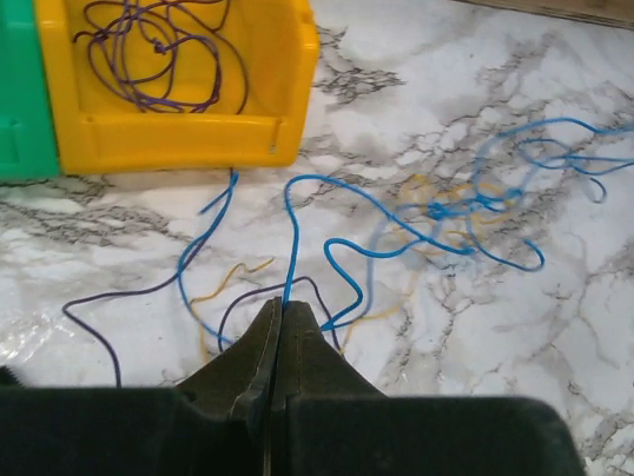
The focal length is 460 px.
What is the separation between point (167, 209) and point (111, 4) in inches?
4.92

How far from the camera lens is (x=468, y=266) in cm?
33.0

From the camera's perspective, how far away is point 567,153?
1.327ft

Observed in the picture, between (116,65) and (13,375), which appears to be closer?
(13,375)

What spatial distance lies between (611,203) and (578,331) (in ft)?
0.427

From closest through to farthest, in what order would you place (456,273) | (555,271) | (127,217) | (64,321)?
1. (64,321)
2. (127,217)
3. (456,273)
4. (555,271)

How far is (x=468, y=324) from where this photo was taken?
12.52 inches

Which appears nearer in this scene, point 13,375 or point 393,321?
point 13,375

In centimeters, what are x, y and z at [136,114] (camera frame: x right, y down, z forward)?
(-8.5, -5.8, 21.6)

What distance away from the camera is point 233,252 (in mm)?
266

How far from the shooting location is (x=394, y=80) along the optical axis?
0.347 m

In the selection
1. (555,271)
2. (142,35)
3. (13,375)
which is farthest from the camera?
(555,271)

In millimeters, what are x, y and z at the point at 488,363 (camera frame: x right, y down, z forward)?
(118, 87, 316)

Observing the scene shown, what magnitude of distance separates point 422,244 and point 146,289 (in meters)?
0.182

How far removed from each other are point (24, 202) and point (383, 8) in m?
0.287

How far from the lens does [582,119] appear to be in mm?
425

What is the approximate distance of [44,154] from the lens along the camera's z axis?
20.5 cm

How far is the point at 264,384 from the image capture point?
7.9 cm

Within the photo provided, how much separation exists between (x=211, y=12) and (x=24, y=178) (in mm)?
160

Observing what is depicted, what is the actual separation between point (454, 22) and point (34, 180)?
13.24 inches

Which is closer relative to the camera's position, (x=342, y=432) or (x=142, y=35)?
(x=342, y=432)

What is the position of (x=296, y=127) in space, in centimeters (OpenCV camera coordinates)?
(-1.1, -5.9, 24.9)

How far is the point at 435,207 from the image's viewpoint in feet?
1.089
